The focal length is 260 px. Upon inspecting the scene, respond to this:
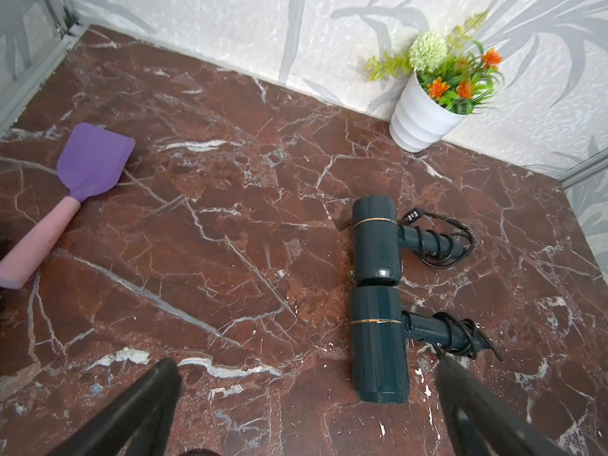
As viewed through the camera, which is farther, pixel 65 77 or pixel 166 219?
pixel 65 77

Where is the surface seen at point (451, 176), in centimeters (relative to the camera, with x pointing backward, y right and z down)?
(-55.1, 32.2, -10.5)

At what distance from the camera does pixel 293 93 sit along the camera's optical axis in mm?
513

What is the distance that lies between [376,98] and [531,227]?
17.31 inches

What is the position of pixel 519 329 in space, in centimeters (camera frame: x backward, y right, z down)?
(-43.4, 37.3, 16.4)

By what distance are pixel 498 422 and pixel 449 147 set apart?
64.8cm

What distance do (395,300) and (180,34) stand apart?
22.35 inches

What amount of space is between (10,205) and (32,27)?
320 mm

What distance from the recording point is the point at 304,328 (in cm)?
33.2

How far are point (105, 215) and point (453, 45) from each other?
600 mm

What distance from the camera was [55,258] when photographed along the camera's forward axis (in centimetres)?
28.8

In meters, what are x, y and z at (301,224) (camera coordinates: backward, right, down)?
(-0.395, -0.004, -0.006)

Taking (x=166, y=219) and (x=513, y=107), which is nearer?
(x=166, y=219)

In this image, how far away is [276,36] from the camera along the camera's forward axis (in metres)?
0.47

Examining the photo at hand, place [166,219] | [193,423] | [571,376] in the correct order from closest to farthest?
[193,423], [166,219], [571,376]

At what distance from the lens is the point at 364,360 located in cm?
28.8

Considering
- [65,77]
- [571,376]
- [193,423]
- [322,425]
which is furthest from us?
[571,376]

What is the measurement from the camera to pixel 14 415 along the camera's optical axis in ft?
0.76

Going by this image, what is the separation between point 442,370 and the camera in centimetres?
8.5

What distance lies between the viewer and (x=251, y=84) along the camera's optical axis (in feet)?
1.60

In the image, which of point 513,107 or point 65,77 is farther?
point 513,107

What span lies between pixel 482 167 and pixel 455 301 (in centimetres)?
35.1

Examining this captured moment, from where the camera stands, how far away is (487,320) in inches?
16.64
